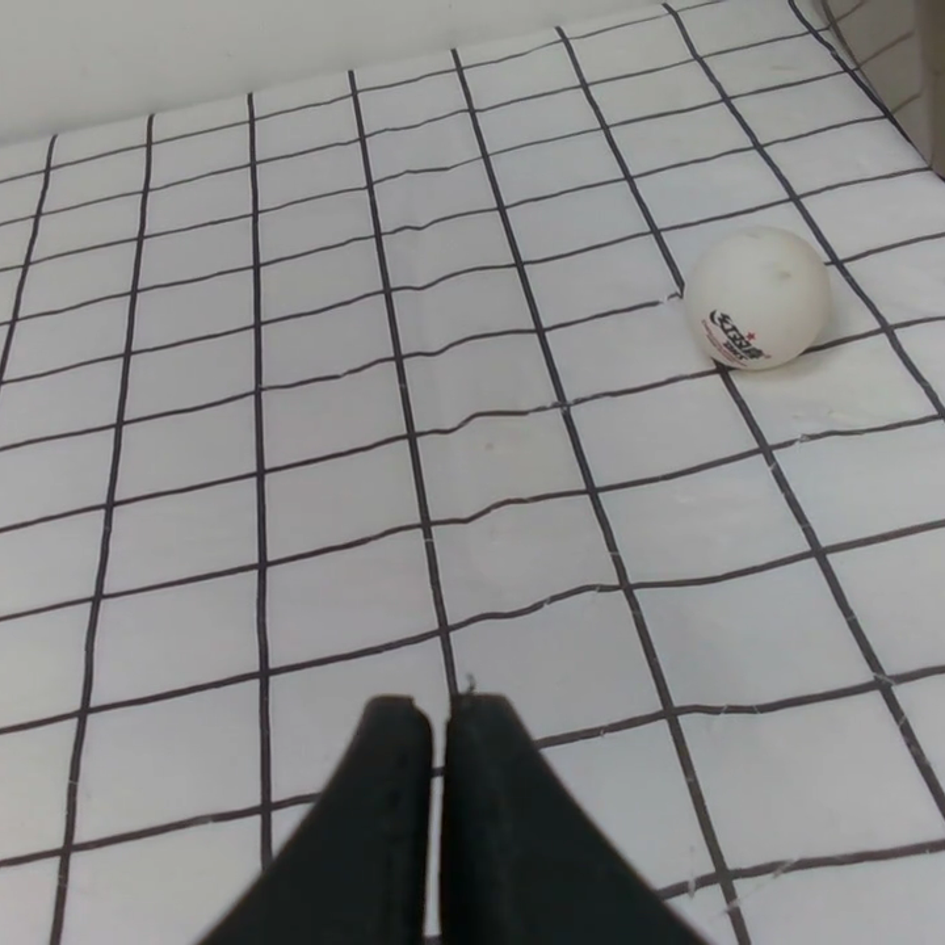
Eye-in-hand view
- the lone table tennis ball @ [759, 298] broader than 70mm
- No
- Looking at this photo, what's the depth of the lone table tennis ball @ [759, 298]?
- 32cm
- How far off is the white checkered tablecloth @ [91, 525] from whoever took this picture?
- 35cm
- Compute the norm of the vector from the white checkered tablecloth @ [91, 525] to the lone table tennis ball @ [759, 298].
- 20cm
